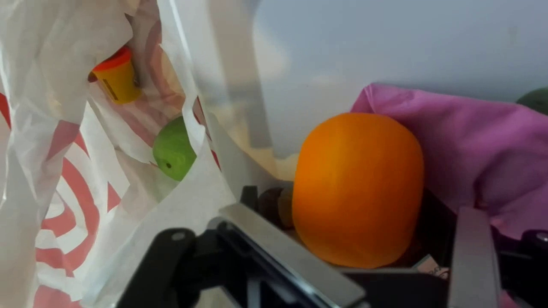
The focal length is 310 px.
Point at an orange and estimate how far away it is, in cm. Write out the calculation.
Location: (360, 165)
Opposite edges: (294, 183), (421, 197)
Size in the image = sqrt((421 - 294)^2 + (197 - 183)^2) = 128 px
Physical size: about 5.6 cm
Depth = focal length * physical size / size in the image = 310 * 5.6 / 128 = 13.6 cm
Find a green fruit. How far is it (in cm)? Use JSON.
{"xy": [174, 154], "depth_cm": 34.1}
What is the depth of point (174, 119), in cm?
36.3
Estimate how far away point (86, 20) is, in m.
0.265
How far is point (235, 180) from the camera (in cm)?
23.3
